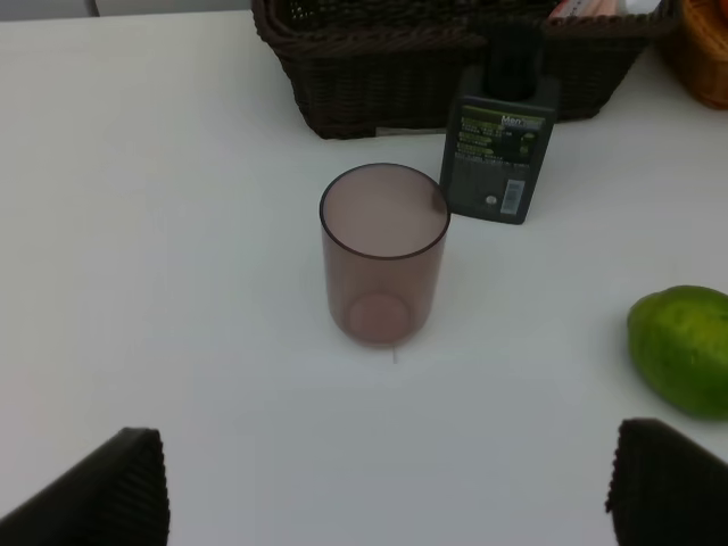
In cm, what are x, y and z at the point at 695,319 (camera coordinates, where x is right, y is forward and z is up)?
(17.4, 37.3, -2.2)

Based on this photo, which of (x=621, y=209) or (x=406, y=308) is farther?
(x=621, y=209)

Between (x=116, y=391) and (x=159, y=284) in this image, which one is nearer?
(x=116, y=391)

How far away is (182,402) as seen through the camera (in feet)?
1.29

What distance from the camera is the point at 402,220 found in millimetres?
386

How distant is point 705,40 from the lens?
0.55 meters

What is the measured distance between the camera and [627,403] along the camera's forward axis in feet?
1.33

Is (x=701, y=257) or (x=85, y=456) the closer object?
(x=85, y=456)

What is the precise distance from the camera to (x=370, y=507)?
0.36m

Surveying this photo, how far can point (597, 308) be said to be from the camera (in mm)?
446

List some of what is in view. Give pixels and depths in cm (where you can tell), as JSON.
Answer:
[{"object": "cup", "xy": [383, 256]}, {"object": "pump bottle", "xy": [501, 159], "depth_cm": 43.8}]

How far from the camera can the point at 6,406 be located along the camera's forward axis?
1.265 feet

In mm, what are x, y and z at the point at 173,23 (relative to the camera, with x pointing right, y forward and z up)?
(-172, 609, 223)

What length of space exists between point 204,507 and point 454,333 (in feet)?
0.58

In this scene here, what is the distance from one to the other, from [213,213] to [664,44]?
417 mm

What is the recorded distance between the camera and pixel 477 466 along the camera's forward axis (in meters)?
0.38

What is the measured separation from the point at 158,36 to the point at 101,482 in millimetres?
570

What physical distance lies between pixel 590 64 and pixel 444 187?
0.14 m
